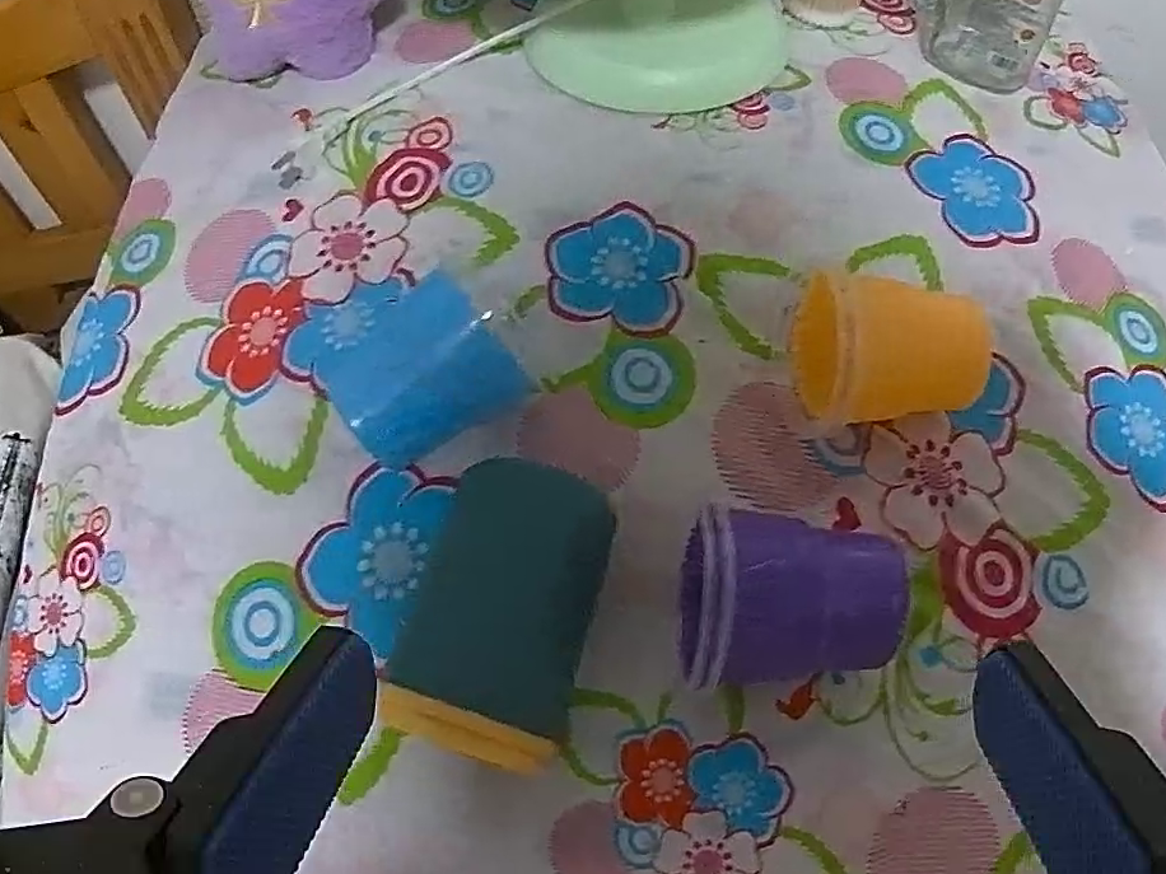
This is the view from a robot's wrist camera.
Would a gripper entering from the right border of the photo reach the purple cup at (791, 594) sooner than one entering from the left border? yes
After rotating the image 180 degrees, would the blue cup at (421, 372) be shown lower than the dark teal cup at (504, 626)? yes
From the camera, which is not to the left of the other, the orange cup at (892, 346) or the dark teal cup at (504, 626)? the orange cup
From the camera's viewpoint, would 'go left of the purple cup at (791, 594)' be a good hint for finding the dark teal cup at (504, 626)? yes
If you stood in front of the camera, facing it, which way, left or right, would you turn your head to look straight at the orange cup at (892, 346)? left
